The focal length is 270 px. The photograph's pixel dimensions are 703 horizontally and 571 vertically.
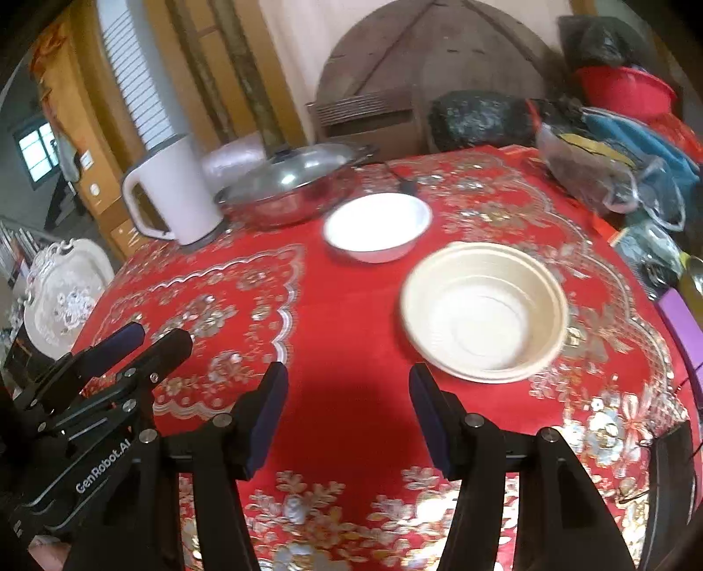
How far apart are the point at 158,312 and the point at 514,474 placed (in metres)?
0.539

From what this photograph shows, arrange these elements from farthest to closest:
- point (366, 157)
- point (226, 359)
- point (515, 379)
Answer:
point (366, 157), point (226, 359), point (515, 379)

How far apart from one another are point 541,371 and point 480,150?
55.4cm

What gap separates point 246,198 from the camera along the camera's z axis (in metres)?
0.482

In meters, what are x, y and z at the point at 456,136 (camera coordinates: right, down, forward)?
(0.283, -0.427, 0.581)

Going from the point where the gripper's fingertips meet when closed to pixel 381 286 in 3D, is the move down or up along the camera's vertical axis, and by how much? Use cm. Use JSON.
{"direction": "up", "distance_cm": 5.1}

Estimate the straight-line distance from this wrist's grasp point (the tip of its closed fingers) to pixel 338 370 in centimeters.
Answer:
12.1

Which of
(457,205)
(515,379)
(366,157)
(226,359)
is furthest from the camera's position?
(366,157)

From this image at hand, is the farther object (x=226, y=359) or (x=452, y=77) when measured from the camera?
(x=452, y=77)

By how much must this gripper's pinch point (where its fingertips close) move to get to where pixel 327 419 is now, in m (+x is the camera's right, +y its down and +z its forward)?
(-0.019, 0.066, 0.085)

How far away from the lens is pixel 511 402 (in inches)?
7.06

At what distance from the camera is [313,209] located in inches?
16.87

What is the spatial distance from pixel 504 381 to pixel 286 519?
7.63 inches

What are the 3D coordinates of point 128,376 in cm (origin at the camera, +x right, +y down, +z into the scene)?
(-9.7, 3.5, 8.7)

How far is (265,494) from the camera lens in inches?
6.89

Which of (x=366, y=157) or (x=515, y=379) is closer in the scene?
(x=515, y=379)

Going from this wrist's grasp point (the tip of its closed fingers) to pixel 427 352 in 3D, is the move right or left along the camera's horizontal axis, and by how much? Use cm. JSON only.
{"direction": "right", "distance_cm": 5.4}

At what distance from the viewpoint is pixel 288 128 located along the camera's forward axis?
855mm

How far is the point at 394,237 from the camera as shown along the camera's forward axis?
14.07 inches

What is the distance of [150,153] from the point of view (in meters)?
0.360

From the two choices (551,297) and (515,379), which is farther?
(551,297)

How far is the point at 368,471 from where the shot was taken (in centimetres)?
17.6

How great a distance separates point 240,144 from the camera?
861mm

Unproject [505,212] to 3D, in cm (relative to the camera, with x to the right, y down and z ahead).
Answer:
(23.3, -12.9, 34.1)

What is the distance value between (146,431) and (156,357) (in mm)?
55

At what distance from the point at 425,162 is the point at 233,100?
77.5cm

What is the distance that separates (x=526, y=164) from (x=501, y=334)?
45.6cm
